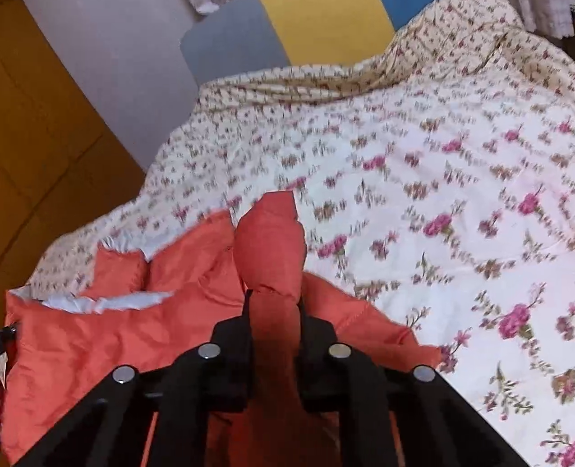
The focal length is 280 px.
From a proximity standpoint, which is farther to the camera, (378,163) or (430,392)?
(378,163)

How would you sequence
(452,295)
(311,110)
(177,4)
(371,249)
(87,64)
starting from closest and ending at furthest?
(452,295)
(371,249)
(311,110)
(177,4)
(87,64)

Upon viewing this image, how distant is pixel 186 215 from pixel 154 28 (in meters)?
1.25

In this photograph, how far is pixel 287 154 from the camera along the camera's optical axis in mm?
398

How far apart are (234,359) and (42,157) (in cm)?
167.3

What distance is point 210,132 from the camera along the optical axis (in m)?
0.81

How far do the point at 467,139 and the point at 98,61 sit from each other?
5.870 ft

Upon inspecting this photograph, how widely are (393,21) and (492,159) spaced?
742 mm

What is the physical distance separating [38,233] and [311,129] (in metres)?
1.40

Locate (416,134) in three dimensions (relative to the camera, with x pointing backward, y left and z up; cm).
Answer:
(-30.9, -16.5, 12.4)

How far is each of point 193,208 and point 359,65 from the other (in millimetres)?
648

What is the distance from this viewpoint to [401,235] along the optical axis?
0.756ft

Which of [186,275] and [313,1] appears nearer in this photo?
[186,275]

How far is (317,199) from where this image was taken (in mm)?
313

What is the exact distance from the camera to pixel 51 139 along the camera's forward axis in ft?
3.53

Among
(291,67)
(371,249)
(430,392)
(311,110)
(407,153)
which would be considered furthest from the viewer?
(291,67)

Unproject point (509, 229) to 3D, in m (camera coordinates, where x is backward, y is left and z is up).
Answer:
(-0.182, -0.191, 0.003)

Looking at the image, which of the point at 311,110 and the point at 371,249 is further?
the point at 311,110

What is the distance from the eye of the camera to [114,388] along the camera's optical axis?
0.06 metres

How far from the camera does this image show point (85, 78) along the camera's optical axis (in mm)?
1186

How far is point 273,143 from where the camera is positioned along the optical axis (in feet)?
1.86

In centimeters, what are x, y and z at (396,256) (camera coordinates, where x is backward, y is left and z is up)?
(-21.9, -9.1, -1.9)

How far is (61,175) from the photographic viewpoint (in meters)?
1.14
